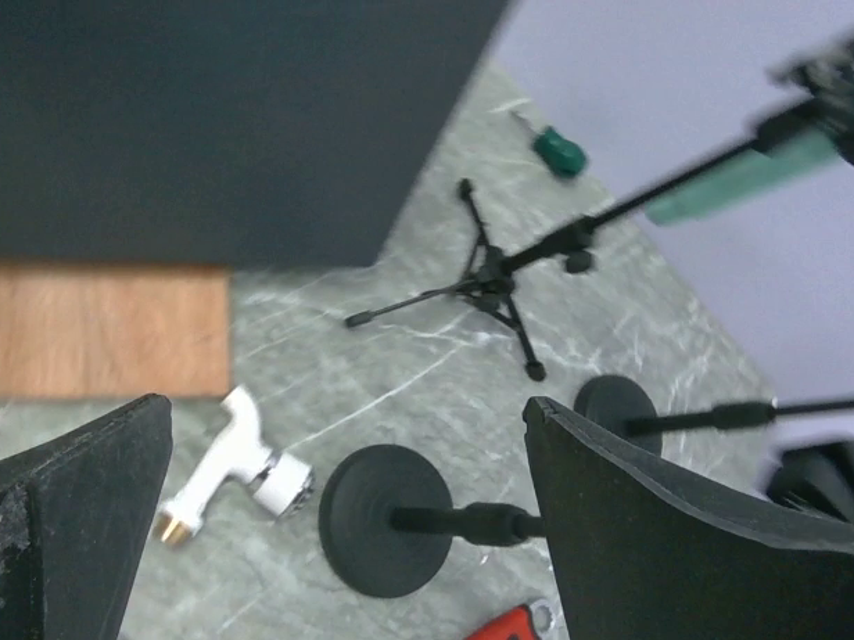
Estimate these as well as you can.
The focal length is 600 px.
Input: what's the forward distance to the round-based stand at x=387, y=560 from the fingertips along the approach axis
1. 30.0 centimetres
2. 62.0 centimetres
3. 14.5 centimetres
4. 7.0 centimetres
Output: 4
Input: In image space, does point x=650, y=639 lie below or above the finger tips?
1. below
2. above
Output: 1
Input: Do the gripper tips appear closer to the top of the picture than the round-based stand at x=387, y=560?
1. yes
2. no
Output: 1
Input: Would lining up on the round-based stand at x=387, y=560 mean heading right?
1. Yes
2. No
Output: 1
